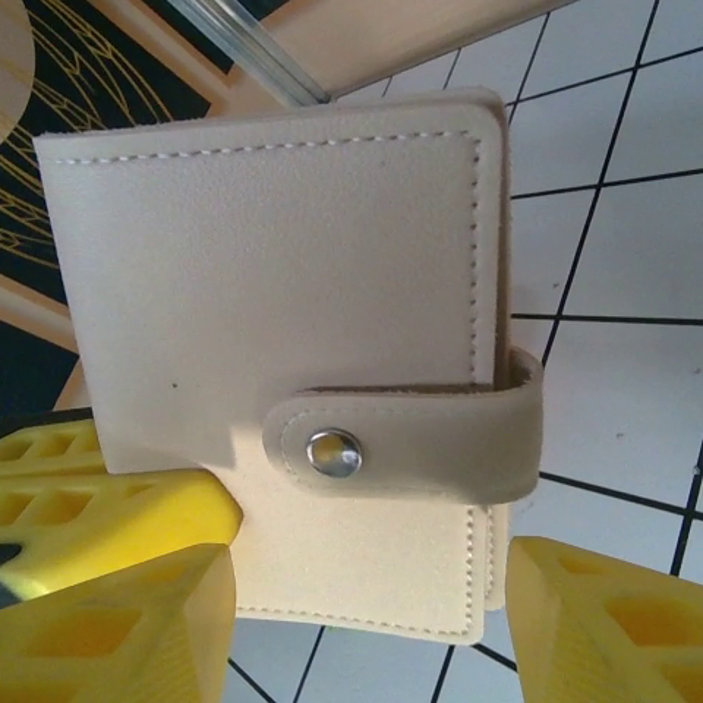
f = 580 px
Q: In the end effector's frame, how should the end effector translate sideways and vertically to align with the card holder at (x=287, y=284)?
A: left 1.2 cm, up 4.2 cm
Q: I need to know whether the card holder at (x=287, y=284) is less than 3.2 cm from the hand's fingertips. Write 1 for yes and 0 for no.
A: 0
